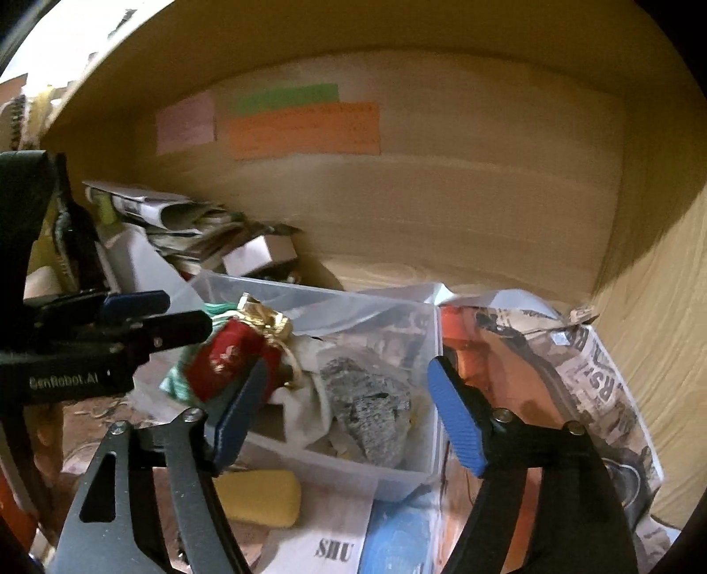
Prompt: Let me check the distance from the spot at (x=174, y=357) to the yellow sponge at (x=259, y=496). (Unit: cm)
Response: 17.5 centimeters

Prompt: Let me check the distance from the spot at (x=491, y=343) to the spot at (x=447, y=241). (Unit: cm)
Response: 13.8 centimeters

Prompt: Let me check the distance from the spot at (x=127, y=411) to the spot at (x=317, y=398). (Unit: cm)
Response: 21.9 centimeters

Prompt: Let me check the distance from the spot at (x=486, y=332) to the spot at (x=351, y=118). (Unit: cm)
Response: 31.4 centimeters

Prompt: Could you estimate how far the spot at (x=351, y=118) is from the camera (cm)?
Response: 26.6 centimeters

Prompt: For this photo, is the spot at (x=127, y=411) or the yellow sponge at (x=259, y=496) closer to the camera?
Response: The yellow sponge at (x=259, y=496)

